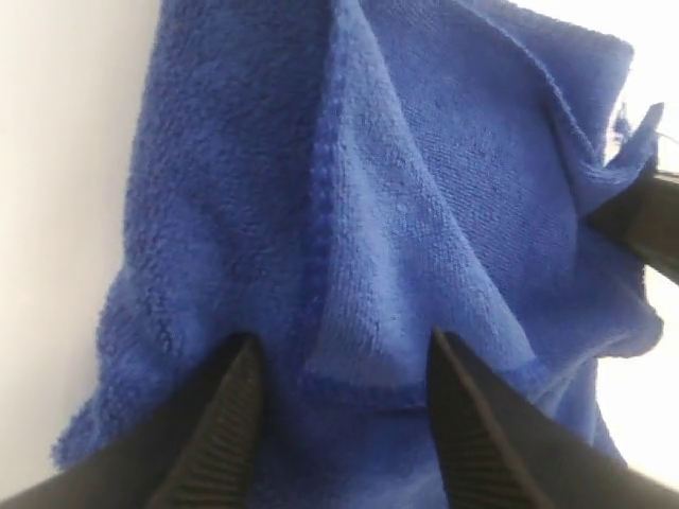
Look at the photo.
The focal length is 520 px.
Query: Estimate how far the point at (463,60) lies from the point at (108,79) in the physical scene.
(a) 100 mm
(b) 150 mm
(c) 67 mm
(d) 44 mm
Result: a
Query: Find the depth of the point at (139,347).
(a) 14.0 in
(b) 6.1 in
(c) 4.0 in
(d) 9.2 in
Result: c
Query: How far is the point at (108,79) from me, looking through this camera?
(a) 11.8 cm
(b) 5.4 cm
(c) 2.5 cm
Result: a
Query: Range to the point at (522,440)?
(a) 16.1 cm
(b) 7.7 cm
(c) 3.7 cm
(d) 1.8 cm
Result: b
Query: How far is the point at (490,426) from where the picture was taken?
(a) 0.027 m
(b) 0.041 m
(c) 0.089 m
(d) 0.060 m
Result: c
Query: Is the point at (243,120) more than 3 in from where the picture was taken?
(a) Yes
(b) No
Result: a
